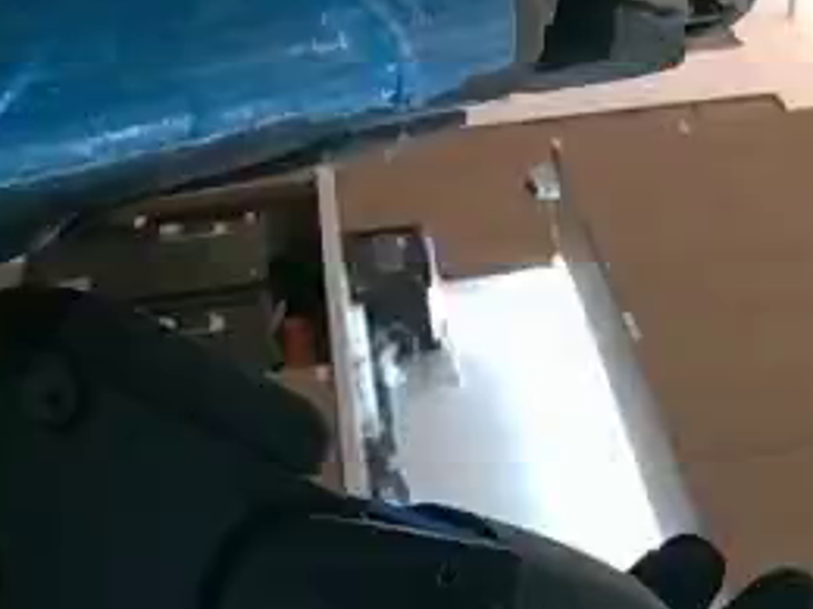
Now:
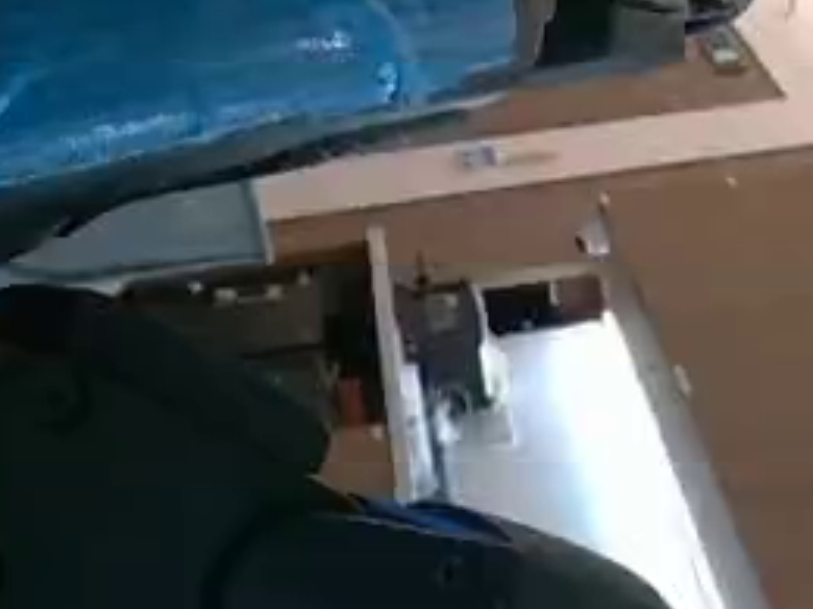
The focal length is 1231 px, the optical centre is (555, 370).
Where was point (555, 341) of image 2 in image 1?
[503, 285]
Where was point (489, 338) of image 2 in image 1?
[437, 282]
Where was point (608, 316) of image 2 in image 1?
[558, 262]
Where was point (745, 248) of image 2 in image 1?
[697, 196]
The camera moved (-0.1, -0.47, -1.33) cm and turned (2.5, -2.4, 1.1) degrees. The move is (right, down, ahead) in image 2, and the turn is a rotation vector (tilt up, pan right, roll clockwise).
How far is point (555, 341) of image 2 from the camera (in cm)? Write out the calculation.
Match in image 1: (503, 285)
Lens distortion: small
Without the rotation = (503, 285) rotated by (-2.5, 2.4, -1.1) degrees = (554, 339)
Shift in y = 339 − 341 = -2 px, too small to triangulate
Depth ≈ 354.0 cm
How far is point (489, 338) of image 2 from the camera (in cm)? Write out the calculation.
Match in image 1: (437, 282)
Lens distortion: small
Without the rotation = (437, 282) rotated by (-2.5, 2.4, -1.1) degrees = (488, 338)
Shift in x = 488 − 489 = -1 px, too small to triangulate
Depth ≈ 341.6 cm
